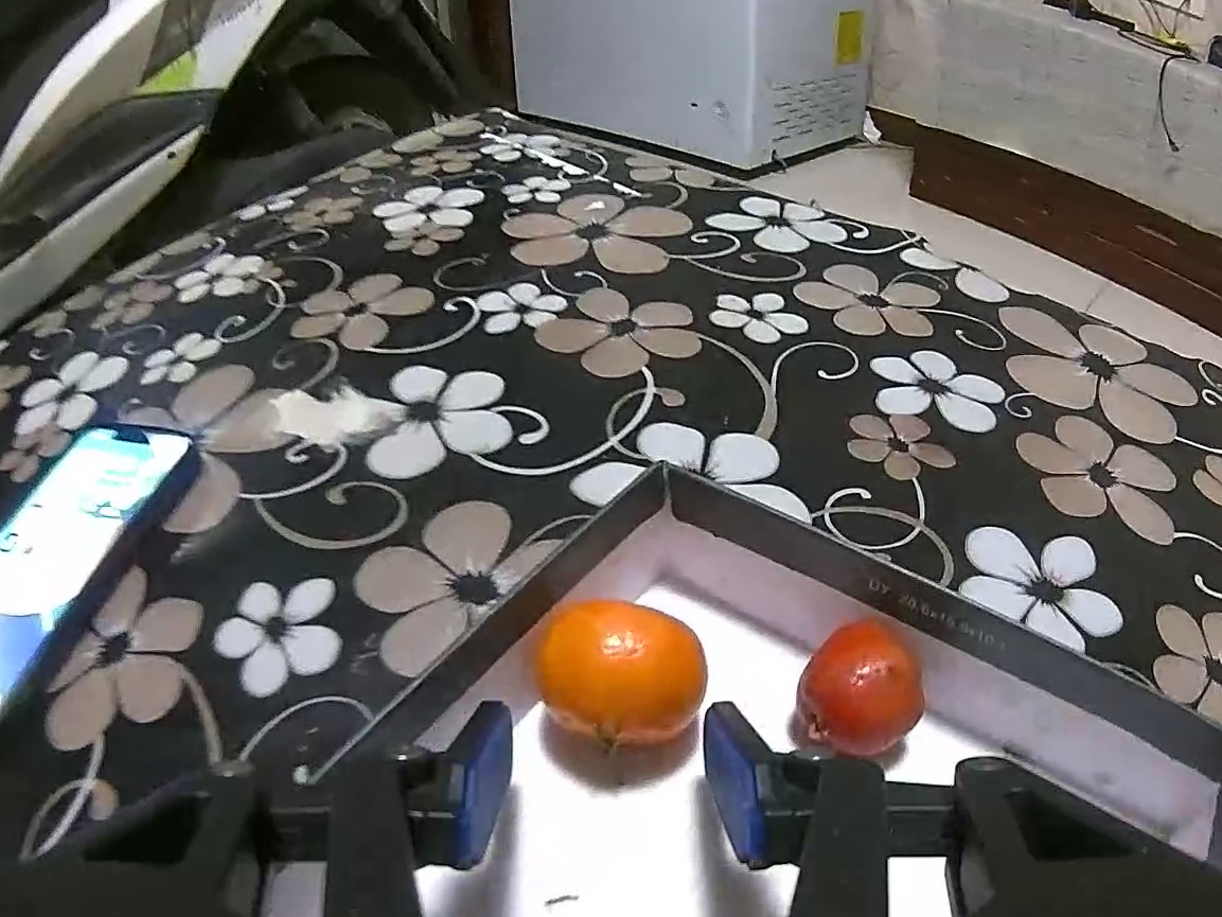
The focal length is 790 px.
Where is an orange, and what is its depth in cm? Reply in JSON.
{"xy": [621, 672], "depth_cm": 17.0}
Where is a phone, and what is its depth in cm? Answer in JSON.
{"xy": [114, 481], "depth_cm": 26.3}
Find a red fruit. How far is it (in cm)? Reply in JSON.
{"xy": [862, 691], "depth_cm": 17.1}
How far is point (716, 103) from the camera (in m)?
1.565
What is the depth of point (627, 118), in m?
1.758
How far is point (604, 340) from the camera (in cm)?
33.2
